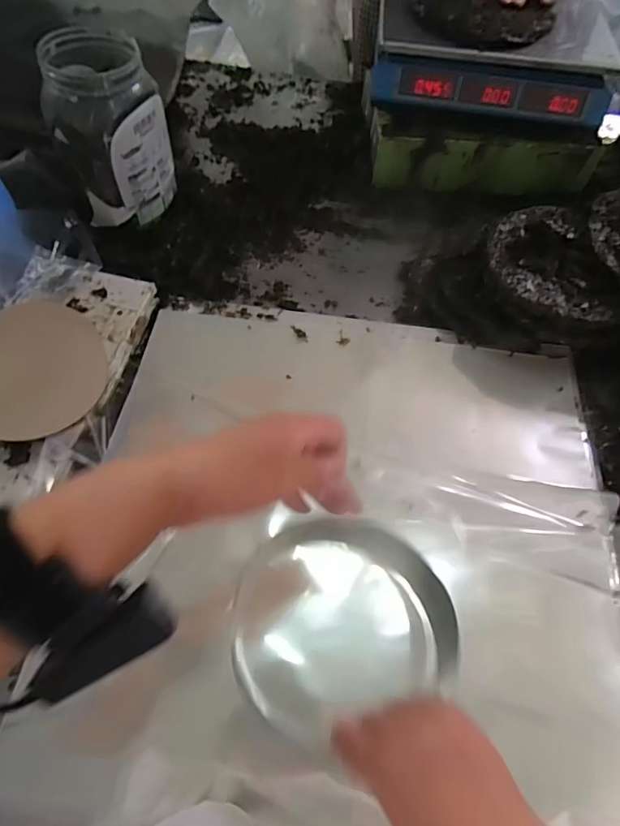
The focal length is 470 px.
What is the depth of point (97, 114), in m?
0.542
